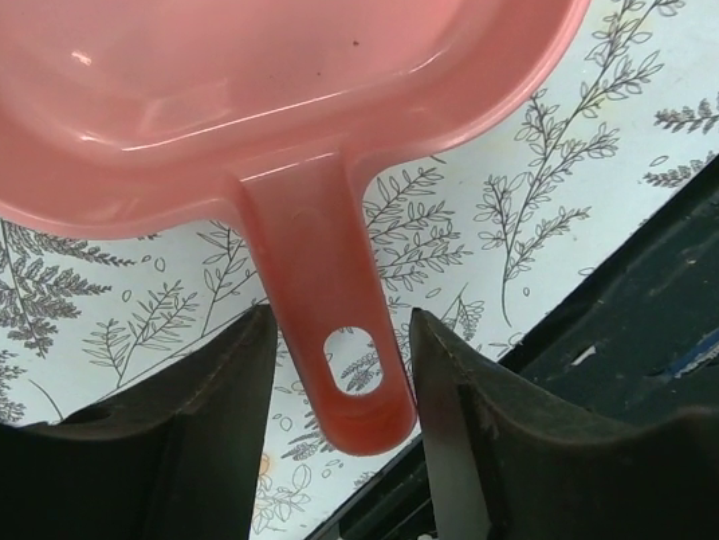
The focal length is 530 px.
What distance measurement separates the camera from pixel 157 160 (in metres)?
0.130

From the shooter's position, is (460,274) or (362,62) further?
(460,274)

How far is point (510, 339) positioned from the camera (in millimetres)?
200

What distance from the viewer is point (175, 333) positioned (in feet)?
0.575

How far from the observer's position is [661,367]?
22.8 centimetres

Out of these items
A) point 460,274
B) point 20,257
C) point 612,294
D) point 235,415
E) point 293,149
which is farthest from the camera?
point 612,294

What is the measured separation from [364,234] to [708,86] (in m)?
0.108

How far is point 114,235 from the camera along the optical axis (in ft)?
0.360

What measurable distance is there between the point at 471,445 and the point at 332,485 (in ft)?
0.622

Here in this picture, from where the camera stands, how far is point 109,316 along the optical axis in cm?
16.7

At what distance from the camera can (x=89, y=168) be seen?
4.97 inches

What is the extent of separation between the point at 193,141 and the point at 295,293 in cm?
4.7

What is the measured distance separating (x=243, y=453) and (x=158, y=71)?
3.48 inches

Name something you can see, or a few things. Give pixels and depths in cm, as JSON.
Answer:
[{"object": "dustpan handle", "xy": [326, 265], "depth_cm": 12.2}, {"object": "pink dustpan", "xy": [264, 50], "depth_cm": 12.3}]

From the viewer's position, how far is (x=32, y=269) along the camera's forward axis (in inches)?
5.99

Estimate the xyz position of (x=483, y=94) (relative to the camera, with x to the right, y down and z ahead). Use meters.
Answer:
(0.027, -0.037, 0.112)

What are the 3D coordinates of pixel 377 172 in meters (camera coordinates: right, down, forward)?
(0.004, -0.021, 0.114)

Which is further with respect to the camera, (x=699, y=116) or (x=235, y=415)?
(x=699, y=116)
